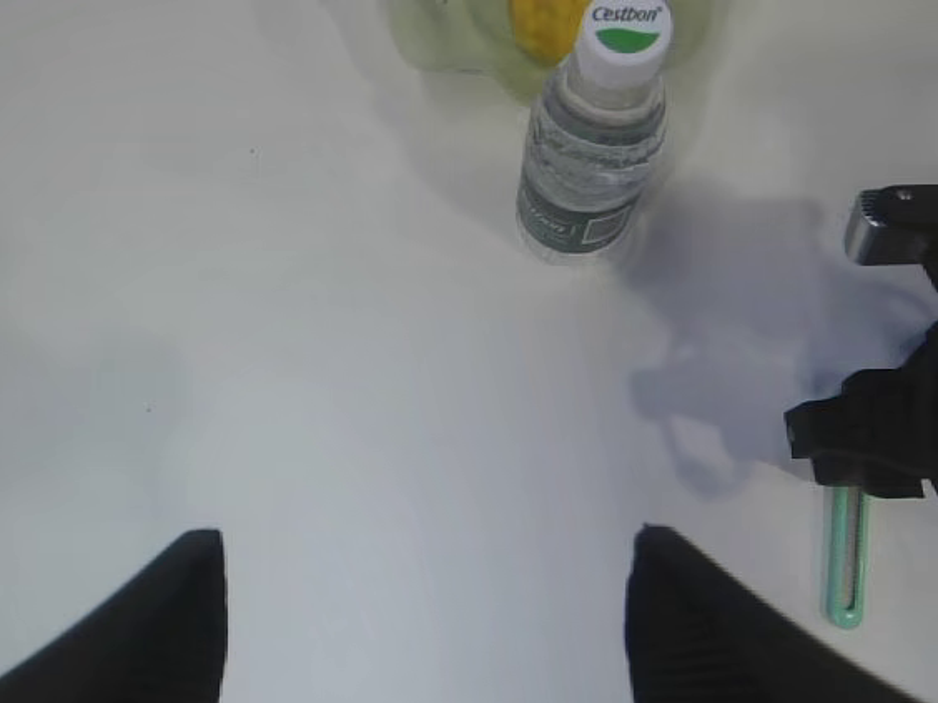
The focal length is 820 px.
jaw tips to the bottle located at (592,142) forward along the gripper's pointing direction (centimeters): 24.3
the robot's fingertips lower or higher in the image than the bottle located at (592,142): lower
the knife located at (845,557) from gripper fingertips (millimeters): 367
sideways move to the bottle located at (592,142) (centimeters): 7.0 to the right
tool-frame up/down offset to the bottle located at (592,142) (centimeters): 4.1 up
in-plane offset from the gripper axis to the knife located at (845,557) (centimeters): 21.3 to the right / 16.1 down
